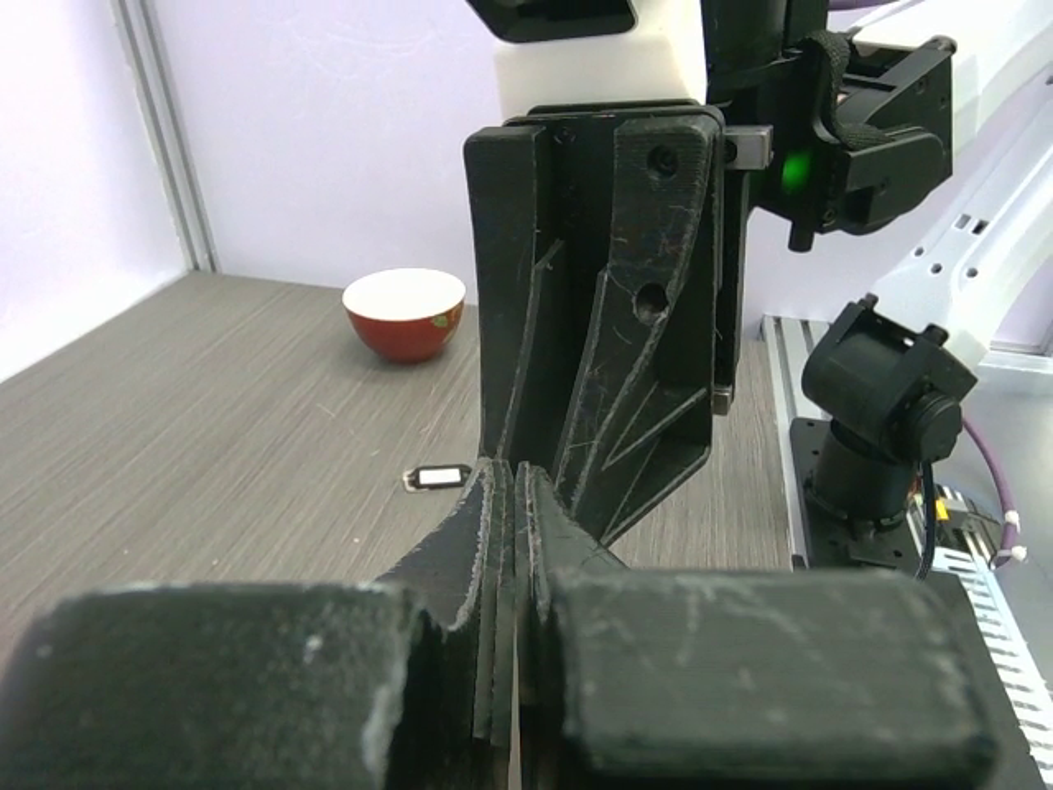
object width the red-and-white bowl: 10 centimeters.
the red-and-white bowl range from camera: 65 centimeters.
